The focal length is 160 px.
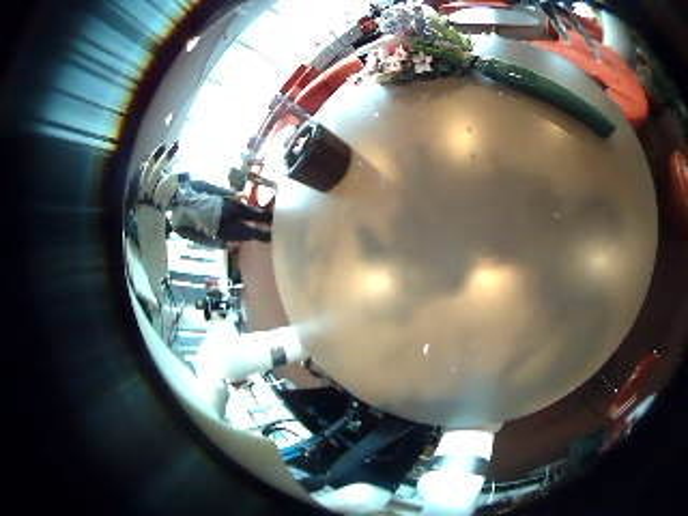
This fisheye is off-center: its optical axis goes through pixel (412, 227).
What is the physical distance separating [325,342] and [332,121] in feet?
1.76

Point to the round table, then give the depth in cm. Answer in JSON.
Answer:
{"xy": [474, 237], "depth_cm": 18.0}

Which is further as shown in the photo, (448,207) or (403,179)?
(403,179)

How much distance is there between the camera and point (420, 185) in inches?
8.82

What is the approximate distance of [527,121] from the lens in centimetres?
17.1

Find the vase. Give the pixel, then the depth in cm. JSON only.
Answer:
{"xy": [317, 155], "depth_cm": 23.1}

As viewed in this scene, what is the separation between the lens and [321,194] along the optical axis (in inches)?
12.54

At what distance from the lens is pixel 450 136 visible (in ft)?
0.71

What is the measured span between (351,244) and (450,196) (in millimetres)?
174

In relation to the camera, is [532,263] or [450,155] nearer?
[532,263]

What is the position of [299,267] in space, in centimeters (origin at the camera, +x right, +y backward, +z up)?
(-25.6, -31.5, -9.2)

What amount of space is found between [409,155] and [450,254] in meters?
0.16

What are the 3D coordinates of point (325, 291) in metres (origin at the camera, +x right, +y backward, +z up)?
(-0.163, -0.267, -0.120)

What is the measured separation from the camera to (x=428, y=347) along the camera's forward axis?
6.90 inches

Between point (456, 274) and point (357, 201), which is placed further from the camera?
point (357, 201)

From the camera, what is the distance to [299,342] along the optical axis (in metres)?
0.28

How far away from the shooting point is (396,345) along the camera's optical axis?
0.19 meters

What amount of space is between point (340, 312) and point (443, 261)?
201 millimetres

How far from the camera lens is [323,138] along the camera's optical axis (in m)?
0.23

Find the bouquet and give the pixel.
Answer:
[422,44]
